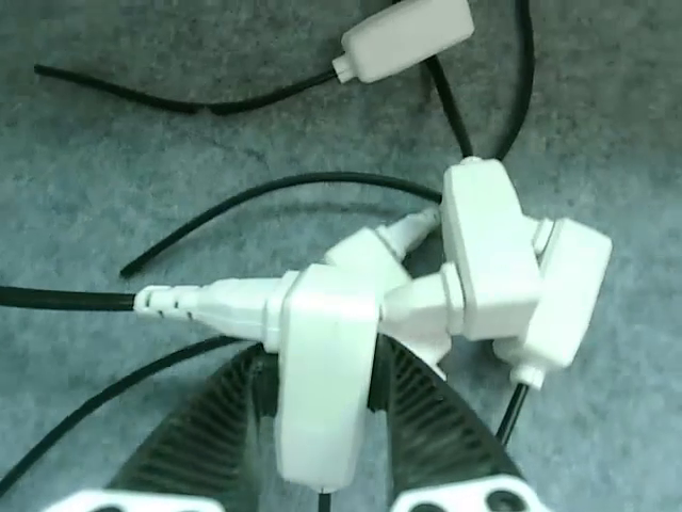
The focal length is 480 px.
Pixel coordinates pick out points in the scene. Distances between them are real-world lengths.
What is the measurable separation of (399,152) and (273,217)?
6.3cm

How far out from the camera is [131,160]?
8.14 inches

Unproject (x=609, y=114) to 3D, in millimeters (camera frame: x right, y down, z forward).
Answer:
(118, -66, 225)

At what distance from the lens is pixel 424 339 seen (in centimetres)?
15.9

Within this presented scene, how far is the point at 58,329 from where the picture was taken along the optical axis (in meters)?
0.182

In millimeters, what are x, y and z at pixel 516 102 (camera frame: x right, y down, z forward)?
(75, -72, 225)

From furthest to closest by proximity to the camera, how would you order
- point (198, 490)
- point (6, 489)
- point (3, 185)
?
point (3, 185), point (6, 489), point (198, 490)

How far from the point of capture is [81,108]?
0.214 m

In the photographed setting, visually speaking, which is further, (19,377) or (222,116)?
(222,116)

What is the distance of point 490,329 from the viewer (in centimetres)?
14.9

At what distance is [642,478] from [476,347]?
74mm

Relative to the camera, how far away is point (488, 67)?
230 millimetres

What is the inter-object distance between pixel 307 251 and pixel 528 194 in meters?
0.099

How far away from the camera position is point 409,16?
197 mm

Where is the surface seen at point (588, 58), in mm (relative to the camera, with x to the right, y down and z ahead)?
(114, -97, 234)

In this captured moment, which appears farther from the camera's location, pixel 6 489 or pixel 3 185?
pixel 3 185

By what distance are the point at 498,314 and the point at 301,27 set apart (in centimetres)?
17.1

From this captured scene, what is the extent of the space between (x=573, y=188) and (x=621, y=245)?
31mm

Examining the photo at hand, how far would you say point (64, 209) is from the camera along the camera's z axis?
19.8 centimetres

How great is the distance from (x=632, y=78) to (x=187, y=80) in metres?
0.211

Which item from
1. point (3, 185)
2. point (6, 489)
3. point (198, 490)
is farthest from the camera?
point (3, 185)

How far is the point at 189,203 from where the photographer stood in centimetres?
20.2
